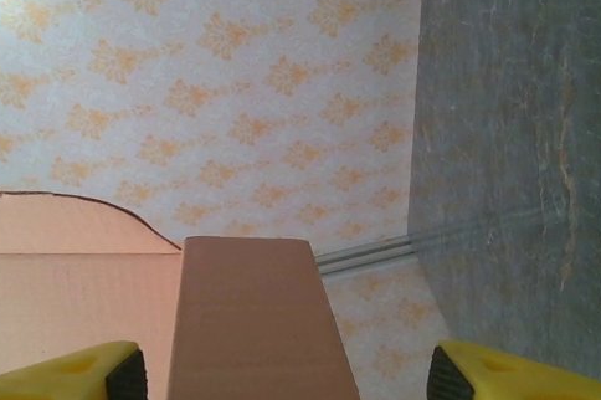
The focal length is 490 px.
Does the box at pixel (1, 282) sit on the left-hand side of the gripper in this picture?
yes

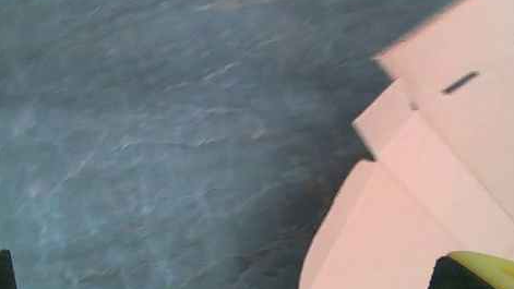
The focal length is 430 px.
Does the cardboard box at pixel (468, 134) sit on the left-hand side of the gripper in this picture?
no

